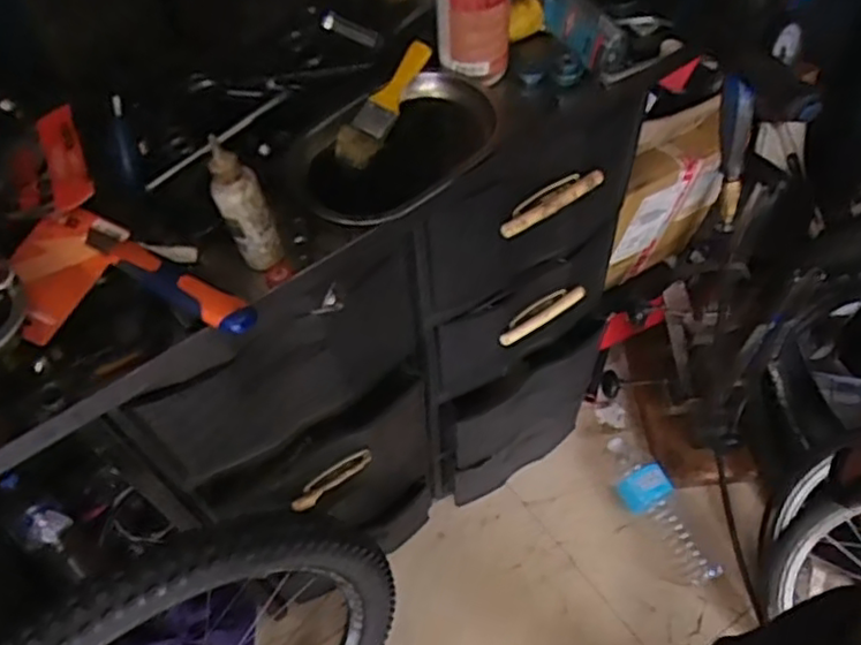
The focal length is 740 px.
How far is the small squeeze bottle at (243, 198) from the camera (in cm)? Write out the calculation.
Edge pixels: (211, 134), (274, 280)
True span across the line of sight ≈ 13.6 cm
Apparent span = √((274 - 211)² + (280 - 134)²) = 159 px
Distance = focal length × true span / apparent span = 740 × 13.6 / 159 = 63.3 cm
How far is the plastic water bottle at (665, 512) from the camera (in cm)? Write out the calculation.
Edge pixels: (610, 439), (703, 585)
True span across the line of sight ≈ 32.6 cm
Apparent span = √((703 - 610)² + (585 - 439)²) = 173 px
Distance = focal length × true span / apparent span = 740 × 32.6 / 173 = 139.4 cm
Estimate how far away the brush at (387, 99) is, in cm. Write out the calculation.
Edge pixels: (432, 49), (340, 161)
True span across the line of sight ≈ 14.5 cm
Apparent span = √((432 - 340)² + (161 - 49)²) = 145 px
Distance = focal length × true span / apparent span = 740 × 14.5 / 145 = 74.0 cm
